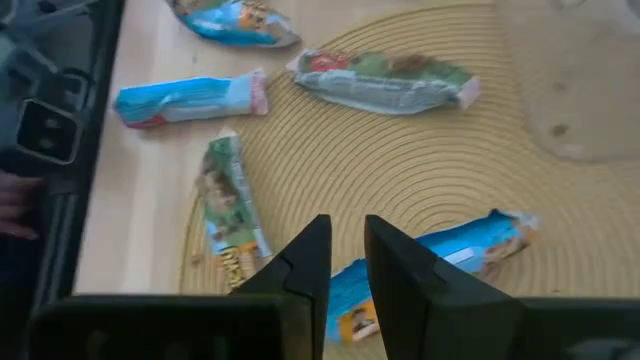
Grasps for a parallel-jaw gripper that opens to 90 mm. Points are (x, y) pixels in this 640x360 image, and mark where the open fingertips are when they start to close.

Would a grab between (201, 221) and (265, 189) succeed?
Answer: Yes

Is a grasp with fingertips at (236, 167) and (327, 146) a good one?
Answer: No

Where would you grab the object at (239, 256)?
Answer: [[200, 220], [268, 194]]

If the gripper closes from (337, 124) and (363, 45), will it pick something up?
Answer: Yes

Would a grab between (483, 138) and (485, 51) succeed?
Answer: No

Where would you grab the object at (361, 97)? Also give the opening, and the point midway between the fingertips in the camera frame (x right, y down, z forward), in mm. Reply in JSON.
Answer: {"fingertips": [[349, 129], [398, 48]], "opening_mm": 69, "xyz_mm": [38, -62, 221]}

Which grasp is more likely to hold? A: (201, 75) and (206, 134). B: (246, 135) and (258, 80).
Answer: A

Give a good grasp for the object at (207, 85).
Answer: [[196, 142], [201, 68]]

